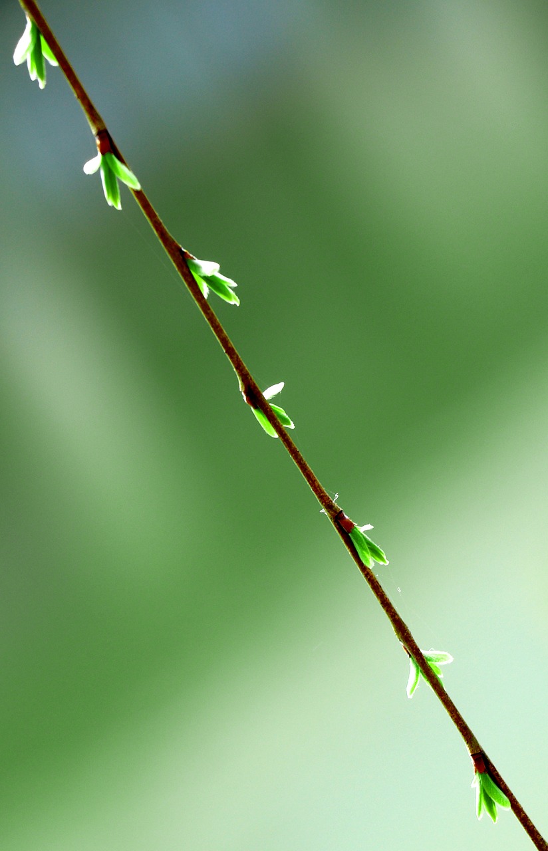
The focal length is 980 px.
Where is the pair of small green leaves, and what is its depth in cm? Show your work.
Position in the image: (34, 53)
Edge pixels: (27, 17), (42, 88)
Span in the image = sqrt((42 - 27)**2 + (88 - 17)**2) = 73 px
Real span ~ 1.1 cm
Distance from the camera = focal length * real span / span in the image = 980 * 1.1 / 73 = 14.8 cm
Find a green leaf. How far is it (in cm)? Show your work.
Position in the image: (213, 279)
Edge pixels: (187, 257), (239, 303)
Span in the image = sqrt((239 - 187)**2 + (303 - 257)**2) = 69 px
Real span ~ 1.2 cm
Distance from the camera = focal length * real span / span in the image = 980 * 1.2 / 69 = 17.0 cm
